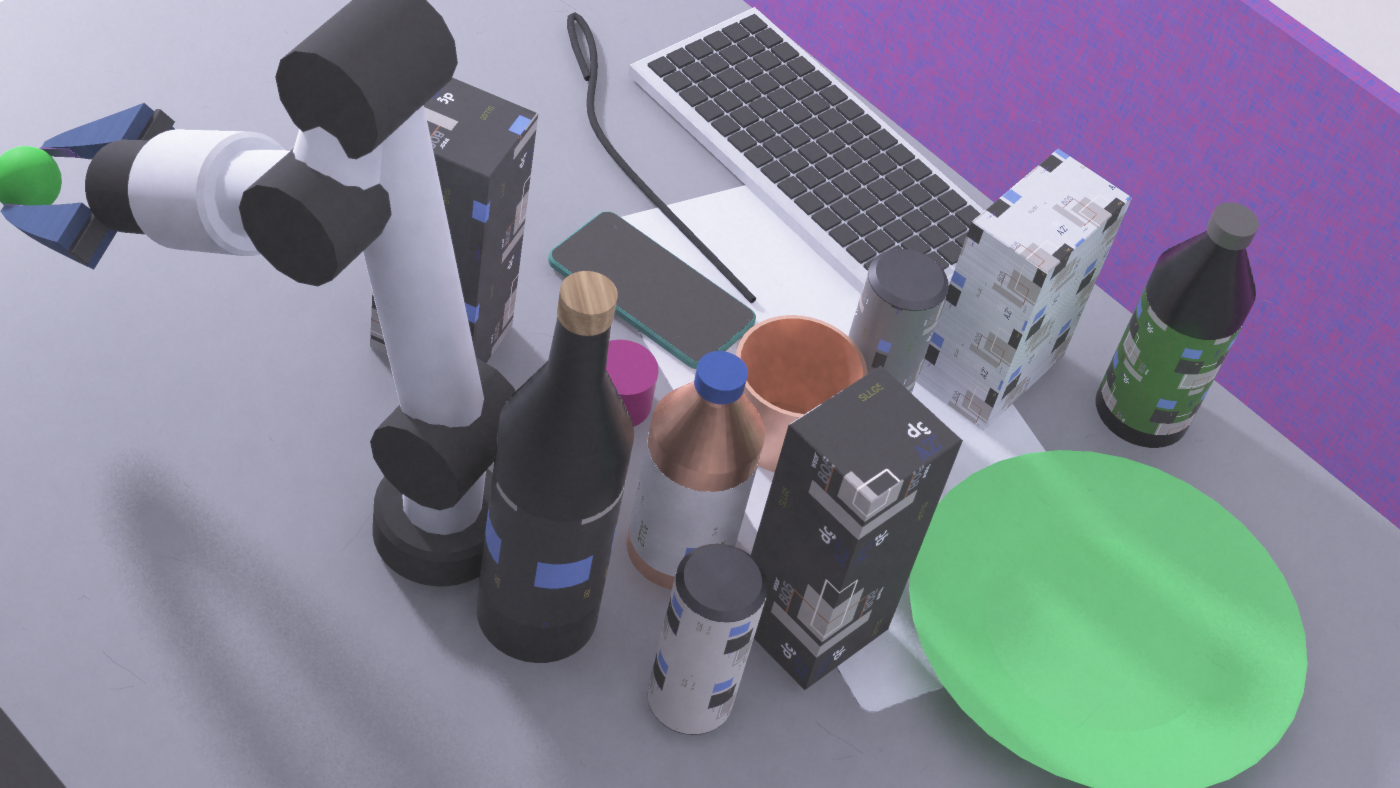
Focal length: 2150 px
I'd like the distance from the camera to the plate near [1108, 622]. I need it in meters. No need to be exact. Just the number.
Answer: 1.4
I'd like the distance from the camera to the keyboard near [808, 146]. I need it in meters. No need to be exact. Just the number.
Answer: 1.6
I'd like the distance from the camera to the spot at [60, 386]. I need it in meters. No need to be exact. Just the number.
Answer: 1.4
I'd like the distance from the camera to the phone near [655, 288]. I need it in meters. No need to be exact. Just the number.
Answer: 1.5
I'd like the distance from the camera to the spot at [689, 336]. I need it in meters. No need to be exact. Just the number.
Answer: 1.5
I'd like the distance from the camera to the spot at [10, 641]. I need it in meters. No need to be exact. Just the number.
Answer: 1.3
